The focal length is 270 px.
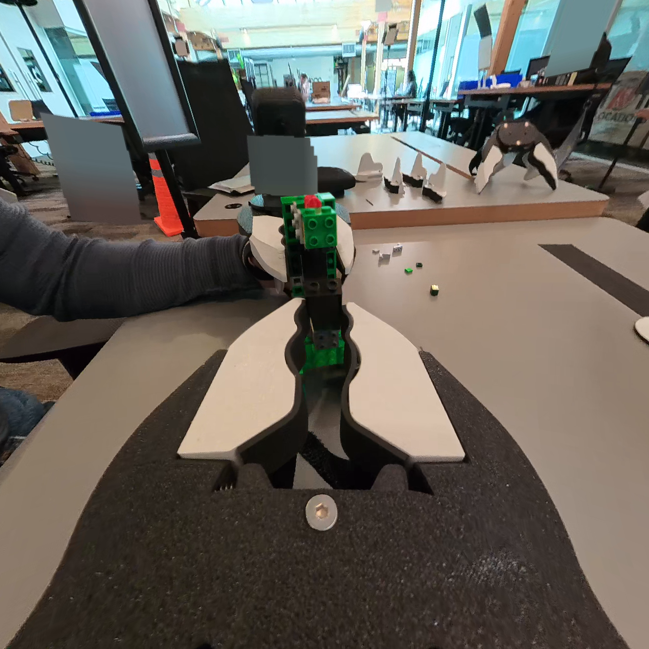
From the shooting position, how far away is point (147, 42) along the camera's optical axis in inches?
20.97

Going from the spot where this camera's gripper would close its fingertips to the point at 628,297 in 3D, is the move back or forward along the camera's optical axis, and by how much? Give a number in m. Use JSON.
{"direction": "forward", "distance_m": 0.169}

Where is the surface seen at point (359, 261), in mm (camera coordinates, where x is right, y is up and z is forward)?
(52, 94, 407)

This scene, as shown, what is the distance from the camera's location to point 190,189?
1.097 m

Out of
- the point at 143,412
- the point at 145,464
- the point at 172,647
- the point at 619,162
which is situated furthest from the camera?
the point at 619,162

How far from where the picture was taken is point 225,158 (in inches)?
47.43

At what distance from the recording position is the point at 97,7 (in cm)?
42.7

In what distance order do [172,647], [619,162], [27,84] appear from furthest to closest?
[27,84] > [619,162] > [172,647]

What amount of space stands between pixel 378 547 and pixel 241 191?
0.670 metres

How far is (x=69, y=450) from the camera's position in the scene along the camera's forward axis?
20.1 cm

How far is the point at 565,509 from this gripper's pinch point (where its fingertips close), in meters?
0.185

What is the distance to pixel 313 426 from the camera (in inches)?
8.19

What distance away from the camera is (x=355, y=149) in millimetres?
1019

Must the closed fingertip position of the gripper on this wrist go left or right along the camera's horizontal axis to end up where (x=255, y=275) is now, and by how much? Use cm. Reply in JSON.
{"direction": "left", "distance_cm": 8.1}

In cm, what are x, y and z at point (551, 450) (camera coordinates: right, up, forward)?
(15.6, -8.6, 18.6)

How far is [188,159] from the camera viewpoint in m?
1.081

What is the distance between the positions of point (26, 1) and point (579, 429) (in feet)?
21.157

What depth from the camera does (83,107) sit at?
4.300 metres

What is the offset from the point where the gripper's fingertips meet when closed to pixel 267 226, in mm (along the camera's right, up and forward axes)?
(-46, 69, 77)

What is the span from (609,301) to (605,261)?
4.34 inches

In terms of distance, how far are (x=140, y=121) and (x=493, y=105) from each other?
3.212 m

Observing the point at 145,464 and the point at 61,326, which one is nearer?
the point at 145,464

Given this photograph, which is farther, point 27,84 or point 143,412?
point 27,84

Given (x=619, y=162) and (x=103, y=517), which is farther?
(x=619, y=162)

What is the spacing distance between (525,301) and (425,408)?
1.047ft

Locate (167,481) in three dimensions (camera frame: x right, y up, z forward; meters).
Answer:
(-0.033, -0.033, 0.057)
